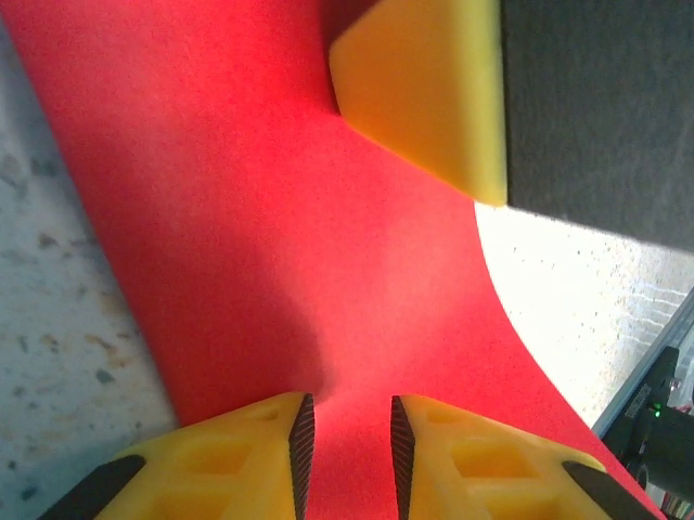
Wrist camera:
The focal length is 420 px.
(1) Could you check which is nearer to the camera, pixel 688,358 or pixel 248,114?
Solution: pixel 248,114
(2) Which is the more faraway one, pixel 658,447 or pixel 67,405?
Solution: pixel 658,447
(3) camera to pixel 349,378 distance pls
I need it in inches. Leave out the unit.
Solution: 3.9
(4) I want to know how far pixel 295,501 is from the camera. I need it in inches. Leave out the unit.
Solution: 3.1
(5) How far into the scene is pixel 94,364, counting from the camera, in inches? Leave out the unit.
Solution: 2.5
